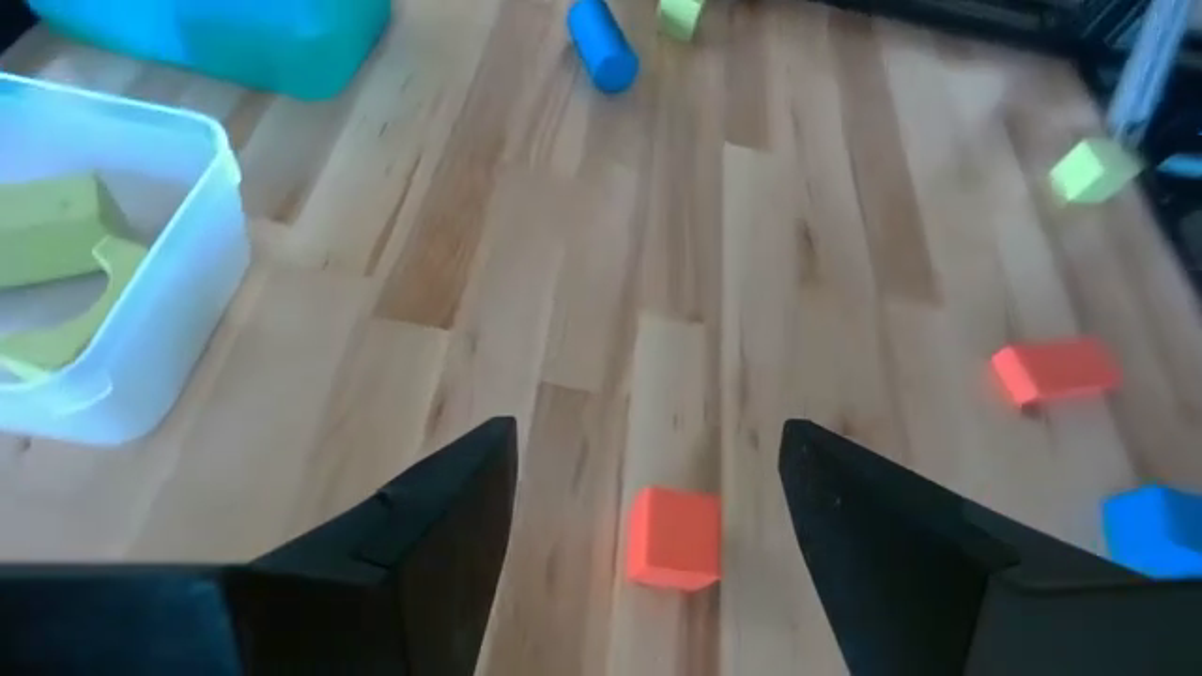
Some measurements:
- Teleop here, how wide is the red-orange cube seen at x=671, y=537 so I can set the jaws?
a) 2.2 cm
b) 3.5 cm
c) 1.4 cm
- b
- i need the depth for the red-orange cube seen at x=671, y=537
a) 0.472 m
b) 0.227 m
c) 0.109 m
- b
